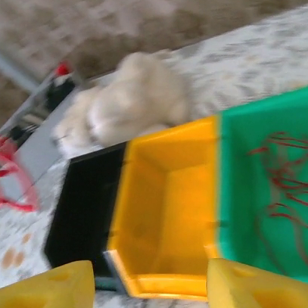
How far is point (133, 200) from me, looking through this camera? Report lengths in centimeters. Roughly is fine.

Estimated at 34 centimeters.

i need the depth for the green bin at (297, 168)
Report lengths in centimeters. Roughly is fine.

Close to 31 centimeters.

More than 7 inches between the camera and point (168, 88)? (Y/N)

Y.

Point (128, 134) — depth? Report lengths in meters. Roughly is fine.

About 0.42 meters from the camera.

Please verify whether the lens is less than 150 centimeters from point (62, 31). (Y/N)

Y.

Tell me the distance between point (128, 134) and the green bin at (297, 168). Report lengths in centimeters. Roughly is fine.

Looks like 22 centimeters.

